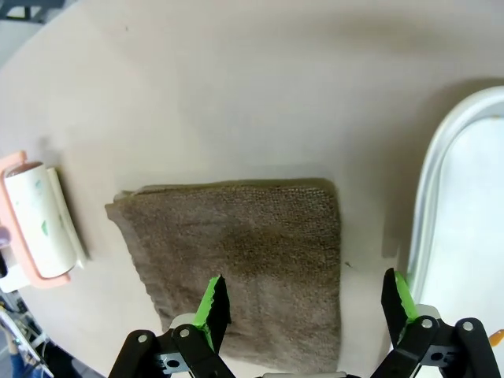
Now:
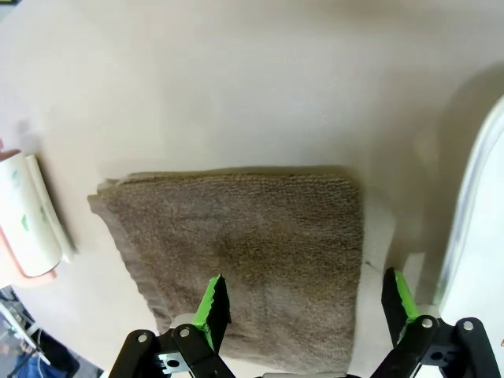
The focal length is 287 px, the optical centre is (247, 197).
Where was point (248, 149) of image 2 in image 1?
[242, 165]
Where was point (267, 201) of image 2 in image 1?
[257, 208]
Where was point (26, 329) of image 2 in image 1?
[31, 341]
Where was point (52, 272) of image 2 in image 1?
[66, 275]
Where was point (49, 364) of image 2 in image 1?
[52, 376]
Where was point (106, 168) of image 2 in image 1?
[122, 181]
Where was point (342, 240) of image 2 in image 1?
[321, 241]
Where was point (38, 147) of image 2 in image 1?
[59, 161]
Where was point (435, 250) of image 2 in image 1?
[406, 250]
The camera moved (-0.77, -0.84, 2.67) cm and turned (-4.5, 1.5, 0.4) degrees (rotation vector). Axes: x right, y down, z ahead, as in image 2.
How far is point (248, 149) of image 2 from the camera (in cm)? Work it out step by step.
In image 1: (242, 165)
Lens distortion: small
Corrected for the turn = (242, 165) rotated by (4.5, -1.5, -0.4) degrees = (234, 142)
Shift in x = 234 − 248 = -14 px
Pixels from centre = 234 − 247 = -13 px
Depth = (focal length × move right − pixels from centre × move ahead) / shift = (287 × (-0.77) − (-13) × 2.67) / (-14) = (-220.99 − (-34.71)) / (-14) = -186.28 / (-14) = 13.3 cm
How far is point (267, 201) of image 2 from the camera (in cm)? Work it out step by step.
In image 1: (257, 208)
Lens distortion: small
Corrected for the turn = (257, 208) rotated by (4.5, -1.5, -0.4) degrees = (249, 185)
Shift in x = 249 − 267 = -18 px
Pixels from centre = 249 − 247 = 2 px
Depth = (focal length × move right − pixels from centre × move ahead) / shift = (287 × (-0.77) − 2 × 2.67) / (-18) = (-220.99 − 5.34) / (-18) = -226.33 / (-18) = 12.6 cm
